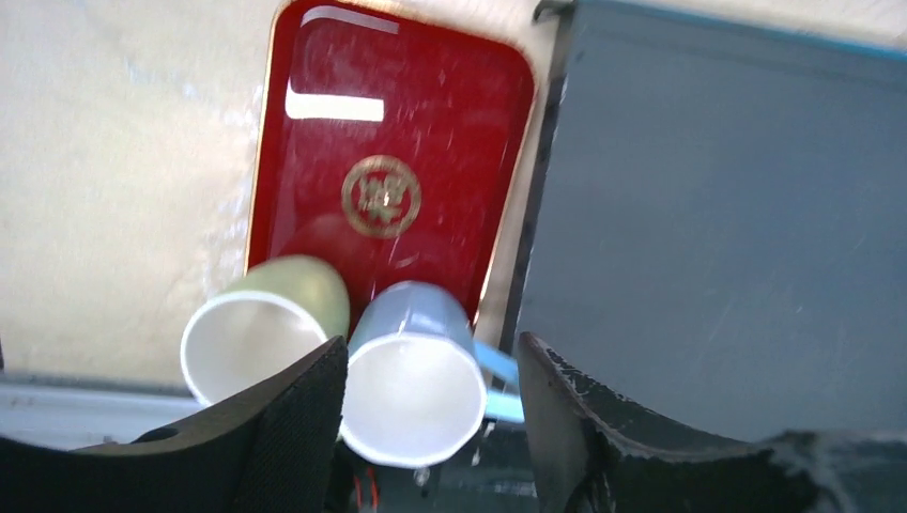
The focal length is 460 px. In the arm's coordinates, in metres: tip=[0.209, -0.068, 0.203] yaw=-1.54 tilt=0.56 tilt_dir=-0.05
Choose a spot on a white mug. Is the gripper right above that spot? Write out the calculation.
White mug: at (420, 400)
Spot straight below the gripper: (433, 224)
Offset right in the picture ≈ -0.009 m
Offset up in the picture ≈ -0.086 m
Picture right, in the arm's axes = (cos(yaw), sin(yaw)) = (cos(-1.54), sin(-1.54)) = (0.031, -1.000)
Picture up, in the arm's axes = (-sin(yaw), cos(yaw)) = (1.000, 0.031)
Move = offset right · picture right + offset up · picture up = -0.009 · (0.031, -1.000) + (-0.086) · (1.000, 0.031) = (-0.086, 0.006) m
New position = tip + move = (0.209, -0.068) + (-0.086, 0.006) = (0.123, -0.062) m
Length of the move = √((-0.086)² + 0.006²) = 0.086 m
Lined up (within 0.02 m)? 0.086 ≥ 0.02, so no
